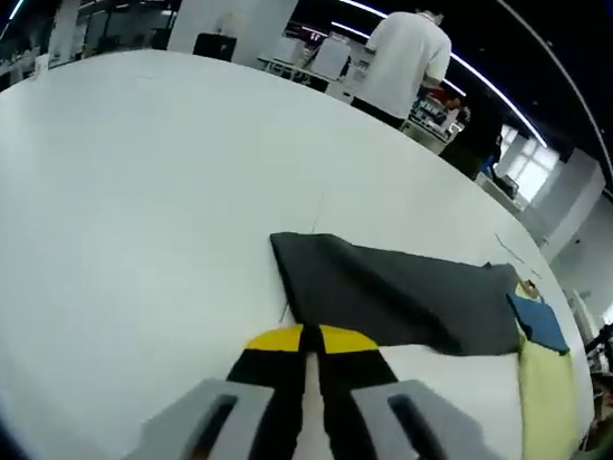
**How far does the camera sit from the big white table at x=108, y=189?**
About 132 millimetres.

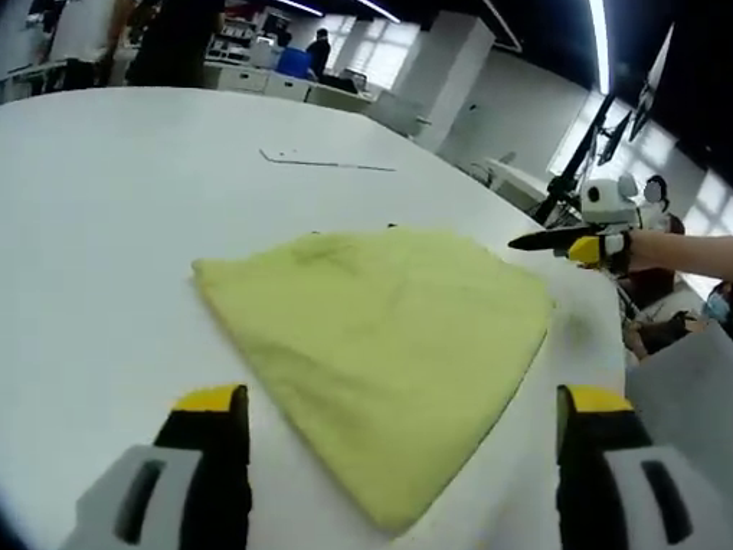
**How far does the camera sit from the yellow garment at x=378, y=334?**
About 214 millimetres.

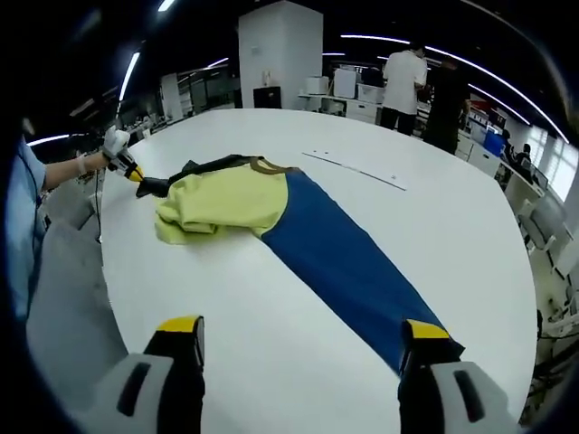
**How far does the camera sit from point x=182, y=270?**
About 234 millimetres.

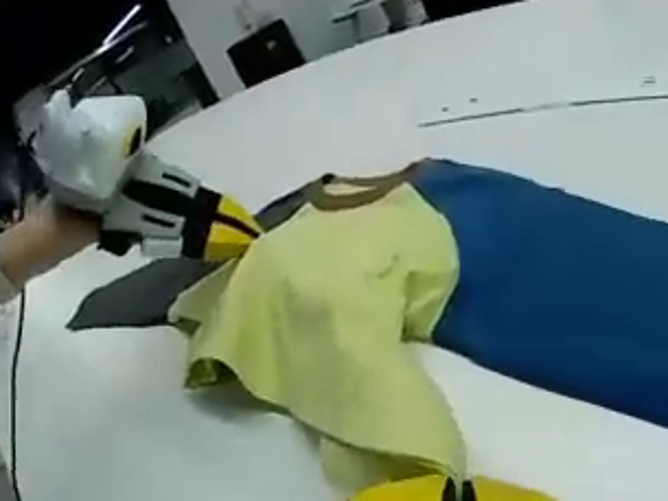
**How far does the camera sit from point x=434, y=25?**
About 996 millimetres.

